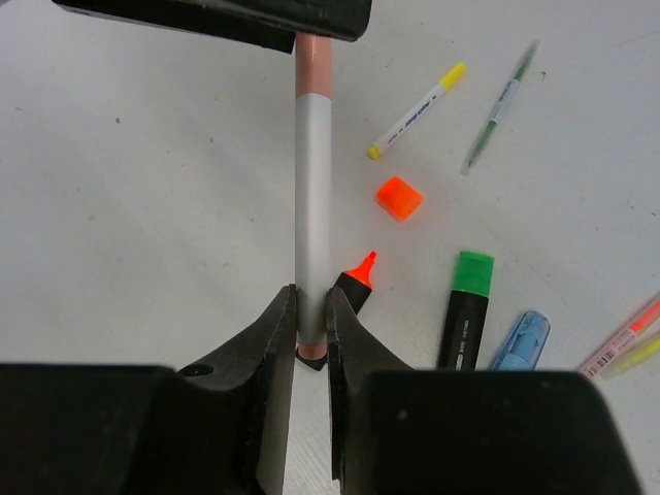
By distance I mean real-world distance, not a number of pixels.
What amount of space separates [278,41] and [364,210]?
203 mm

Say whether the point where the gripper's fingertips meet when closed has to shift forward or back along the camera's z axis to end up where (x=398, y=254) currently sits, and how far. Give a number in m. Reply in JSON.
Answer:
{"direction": "forward", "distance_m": 0.176}

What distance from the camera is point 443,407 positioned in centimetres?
3.2

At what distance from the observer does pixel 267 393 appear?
7.1 centimetres

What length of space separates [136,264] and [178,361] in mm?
95

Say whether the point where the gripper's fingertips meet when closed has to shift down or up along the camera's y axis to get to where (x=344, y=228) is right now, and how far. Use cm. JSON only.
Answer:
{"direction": "up", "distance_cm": 3.8}

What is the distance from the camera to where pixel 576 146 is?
0.335m

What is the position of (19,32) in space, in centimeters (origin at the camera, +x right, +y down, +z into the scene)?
(-35.8, -25.4, 46.1)

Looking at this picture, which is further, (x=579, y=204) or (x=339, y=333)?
(x=579, y=204)

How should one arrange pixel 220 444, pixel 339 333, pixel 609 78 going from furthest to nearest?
pixel 609 78 > pixel 339 333 > pixel 220 444

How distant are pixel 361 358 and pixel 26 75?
53.6cm

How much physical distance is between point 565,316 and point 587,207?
0.091 meters

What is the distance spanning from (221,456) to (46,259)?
394 mm

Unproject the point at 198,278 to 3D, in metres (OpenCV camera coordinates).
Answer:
(-0.111, 0.021, 0.339)

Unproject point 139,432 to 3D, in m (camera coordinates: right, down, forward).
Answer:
(-0.015, 0.014, 0.032)

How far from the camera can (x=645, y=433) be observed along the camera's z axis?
0.875 feet

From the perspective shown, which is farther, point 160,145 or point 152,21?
point 160,145

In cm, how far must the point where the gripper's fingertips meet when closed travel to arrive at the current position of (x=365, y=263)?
16.9

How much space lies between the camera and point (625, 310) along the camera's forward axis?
29.2 centimetres

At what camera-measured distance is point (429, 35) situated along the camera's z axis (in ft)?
1.274

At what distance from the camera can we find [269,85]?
0.393 meters

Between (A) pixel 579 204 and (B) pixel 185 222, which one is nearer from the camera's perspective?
(A) pixel 579 204

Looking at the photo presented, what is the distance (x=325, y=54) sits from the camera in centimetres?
13.9

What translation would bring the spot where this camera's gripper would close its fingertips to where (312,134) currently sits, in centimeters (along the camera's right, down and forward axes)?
(0.0, -5.8, -1.0)

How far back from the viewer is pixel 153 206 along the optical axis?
0.366m

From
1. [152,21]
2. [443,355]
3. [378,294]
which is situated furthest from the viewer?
[378,294]

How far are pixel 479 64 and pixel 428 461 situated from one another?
0.413m
